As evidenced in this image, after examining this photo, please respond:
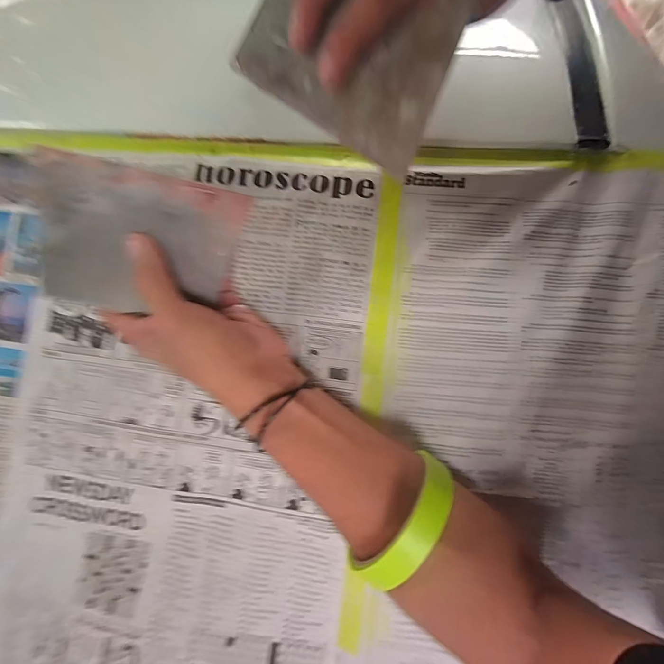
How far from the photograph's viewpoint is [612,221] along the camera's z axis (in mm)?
272

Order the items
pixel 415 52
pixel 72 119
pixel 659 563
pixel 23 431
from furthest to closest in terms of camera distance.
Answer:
pixel 72 119 > pixel 23 431 > pixel 659 563 > pixel 415 52

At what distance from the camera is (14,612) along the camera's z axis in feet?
0.92

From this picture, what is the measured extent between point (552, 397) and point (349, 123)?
0.859ft

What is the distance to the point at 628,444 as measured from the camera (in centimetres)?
25.5

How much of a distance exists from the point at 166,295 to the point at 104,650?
0.988ft

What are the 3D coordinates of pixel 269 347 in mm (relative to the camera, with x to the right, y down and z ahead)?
(-47, 12, 242)

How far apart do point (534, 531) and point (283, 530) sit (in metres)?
0.20

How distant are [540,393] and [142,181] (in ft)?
1.10

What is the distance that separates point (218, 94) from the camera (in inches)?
39.47

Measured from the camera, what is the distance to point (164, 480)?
0.28 metres

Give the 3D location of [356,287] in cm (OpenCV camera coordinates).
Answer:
(2.1, -3.9, 28.2)

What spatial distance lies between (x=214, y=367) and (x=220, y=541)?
0.558 feet

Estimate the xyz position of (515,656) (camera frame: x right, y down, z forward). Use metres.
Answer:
(0.101, 0.179, 0.178)

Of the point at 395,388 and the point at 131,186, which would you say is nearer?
the point at 131,186

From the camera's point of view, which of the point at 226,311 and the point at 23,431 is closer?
the point at 226,311

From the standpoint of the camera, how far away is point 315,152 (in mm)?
296

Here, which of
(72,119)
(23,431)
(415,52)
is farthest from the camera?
(72,119)

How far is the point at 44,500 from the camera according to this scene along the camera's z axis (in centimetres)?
28.4

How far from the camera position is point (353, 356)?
0.28m

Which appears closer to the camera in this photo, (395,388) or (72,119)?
(395,388)

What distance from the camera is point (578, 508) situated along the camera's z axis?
0.836ft

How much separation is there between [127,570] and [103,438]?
11.4 cm
